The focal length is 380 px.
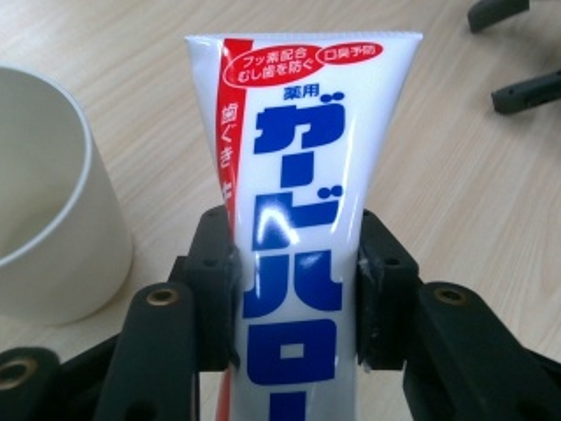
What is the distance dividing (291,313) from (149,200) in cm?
15.3

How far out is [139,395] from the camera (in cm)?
4.8

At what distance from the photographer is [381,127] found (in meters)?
0.085

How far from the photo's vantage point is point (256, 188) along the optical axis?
0.272 feet

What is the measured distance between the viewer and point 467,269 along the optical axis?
231 mm

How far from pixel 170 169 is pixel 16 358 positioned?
175mm

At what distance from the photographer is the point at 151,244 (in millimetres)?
201

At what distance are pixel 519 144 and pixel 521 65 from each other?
0.080 meters

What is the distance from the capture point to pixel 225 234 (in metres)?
0.086

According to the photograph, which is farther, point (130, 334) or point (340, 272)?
point (340, 272)

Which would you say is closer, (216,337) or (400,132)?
(216,337)

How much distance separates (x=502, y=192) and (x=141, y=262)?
0.757 feet

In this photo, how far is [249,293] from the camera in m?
0.082

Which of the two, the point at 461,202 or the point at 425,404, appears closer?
the point at 425,404

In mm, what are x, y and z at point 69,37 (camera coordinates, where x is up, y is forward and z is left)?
(119, 249, 145)

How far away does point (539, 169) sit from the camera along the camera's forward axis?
0.274 metres

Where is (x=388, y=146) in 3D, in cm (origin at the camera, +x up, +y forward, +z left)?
(4.2, 25.8, -7.0)

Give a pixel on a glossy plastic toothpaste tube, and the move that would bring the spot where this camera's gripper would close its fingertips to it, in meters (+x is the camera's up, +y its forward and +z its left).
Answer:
(298, 202), offset (0.009, -0.031, -0.004)
